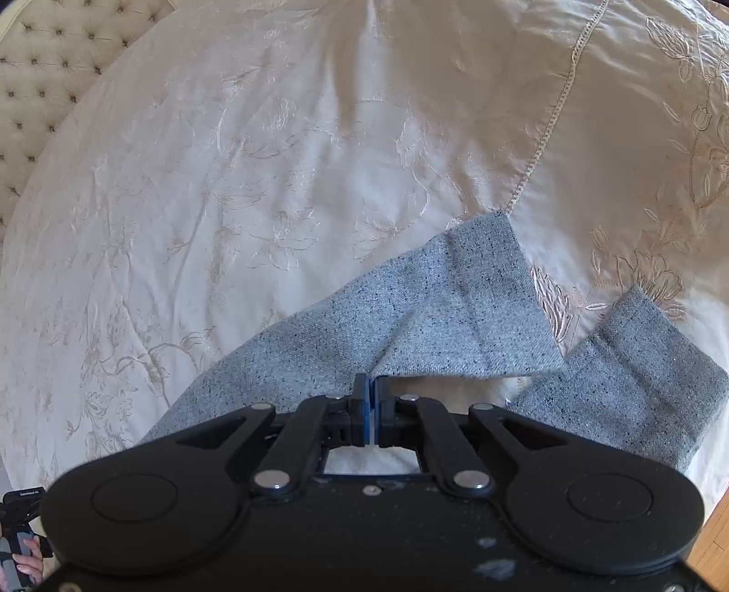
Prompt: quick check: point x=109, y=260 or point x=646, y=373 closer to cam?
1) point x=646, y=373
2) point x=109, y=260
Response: 1)

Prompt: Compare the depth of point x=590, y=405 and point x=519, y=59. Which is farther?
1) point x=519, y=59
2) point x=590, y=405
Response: 1)

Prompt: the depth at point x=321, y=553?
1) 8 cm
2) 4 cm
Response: 2)

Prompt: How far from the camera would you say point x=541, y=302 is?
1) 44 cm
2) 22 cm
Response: 2)

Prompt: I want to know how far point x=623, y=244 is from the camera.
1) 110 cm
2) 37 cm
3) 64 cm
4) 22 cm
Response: 4)

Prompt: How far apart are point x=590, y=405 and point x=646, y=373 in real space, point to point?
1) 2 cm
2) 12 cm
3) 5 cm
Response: 3)

